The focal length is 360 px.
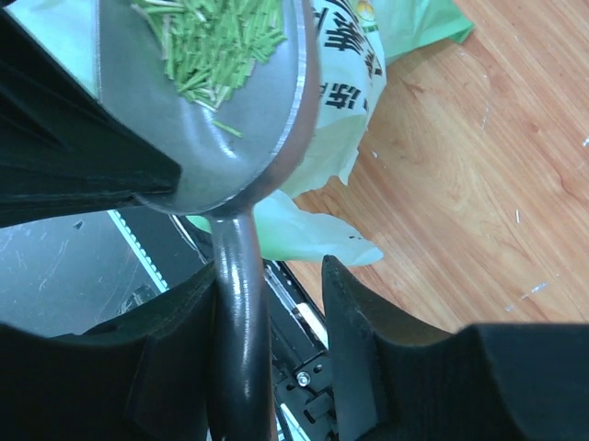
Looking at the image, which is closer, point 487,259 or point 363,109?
point 363,109

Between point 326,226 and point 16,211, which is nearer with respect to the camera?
point 16,211

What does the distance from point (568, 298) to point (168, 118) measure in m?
0.363

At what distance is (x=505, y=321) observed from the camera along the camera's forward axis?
0.328 meters

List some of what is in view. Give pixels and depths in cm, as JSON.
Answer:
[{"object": "bag", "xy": [340, 119], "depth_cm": 17.4}, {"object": "scoop", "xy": [198, 129], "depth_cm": 13.5}]

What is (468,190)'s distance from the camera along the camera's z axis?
33.1cm

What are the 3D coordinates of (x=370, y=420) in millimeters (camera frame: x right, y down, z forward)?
(16, 42, 74)

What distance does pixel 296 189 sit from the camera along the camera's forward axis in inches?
8.77

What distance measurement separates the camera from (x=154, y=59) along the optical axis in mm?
136

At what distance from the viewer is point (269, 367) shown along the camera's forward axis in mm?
107

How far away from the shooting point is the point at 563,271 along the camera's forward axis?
31.7 cm

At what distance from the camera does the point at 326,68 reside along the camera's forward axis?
0.184 metres

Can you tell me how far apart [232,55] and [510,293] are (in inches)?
12.76

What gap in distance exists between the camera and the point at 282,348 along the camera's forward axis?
373 millimetres

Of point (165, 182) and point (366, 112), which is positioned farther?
point (366, 112)

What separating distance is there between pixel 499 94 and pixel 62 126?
349 mm

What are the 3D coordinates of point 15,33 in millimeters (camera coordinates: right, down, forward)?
(-76, -51, 98)

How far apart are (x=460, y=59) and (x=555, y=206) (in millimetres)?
159
